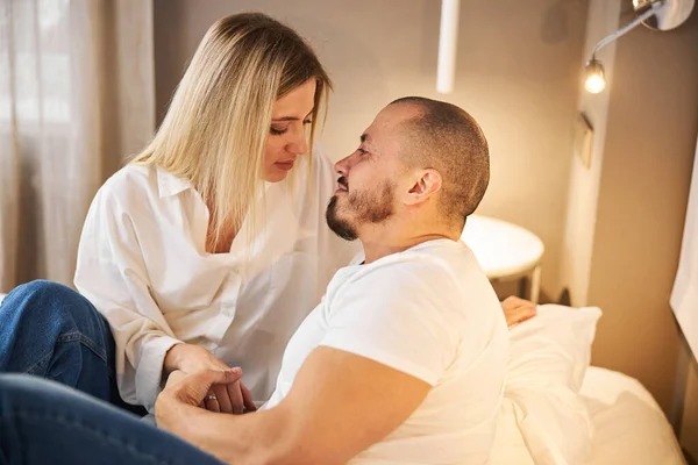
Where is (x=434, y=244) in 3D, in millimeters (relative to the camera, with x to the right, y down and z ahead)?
(115, 16, 1202)

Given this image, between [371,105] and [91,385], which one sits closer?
[91,385]

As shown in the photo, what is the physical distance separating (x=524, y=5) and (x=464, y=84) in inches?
10.3

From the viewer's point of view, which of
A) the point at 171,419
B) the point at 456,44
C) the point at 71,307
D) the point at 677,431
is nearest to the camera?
the point at 171,419

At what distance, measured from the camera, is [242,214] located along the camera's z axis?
5.91 ft

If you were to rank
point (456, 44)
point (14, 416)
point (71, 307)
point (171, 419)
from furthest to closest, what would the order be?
point (456, 44), point (71, 307), point (171, 419), point (14, 416)

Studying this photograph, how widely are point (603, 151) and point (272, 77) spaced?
784 millimetres

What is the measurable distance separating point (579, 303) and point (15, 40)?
5.08 feet

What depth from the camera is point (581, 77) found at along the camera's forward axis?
2.42 metres

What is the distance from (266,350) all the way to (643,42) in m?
1.04

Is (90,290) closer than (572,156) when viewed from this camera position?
Yes

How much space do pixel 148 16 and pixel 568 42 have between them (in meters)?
1.12

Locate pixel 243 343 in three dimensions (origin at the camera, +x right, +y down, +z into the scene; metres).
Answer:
(-0.22, 0.23, 1.86)

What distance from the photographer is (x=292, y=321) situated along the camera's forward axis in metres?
1.91

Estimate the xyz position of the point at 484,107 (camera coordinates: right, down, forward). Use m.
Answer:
(0.38, -0.35, 2.49)

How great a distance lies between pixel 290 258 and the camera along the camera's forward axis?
1898 mm

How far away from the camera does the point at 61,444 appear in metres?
0.96

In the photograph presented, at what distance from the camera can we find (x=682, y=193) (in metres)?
1.95

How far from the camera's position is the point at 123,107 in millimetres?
2400

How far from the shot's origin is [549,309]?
1.82 meters

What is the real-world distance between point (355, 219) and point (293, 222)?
0.60 m

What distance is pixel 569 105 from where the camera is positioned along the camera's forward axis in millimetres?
2463

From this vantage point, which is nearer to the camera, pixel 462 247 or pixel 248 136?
pixel 462 247
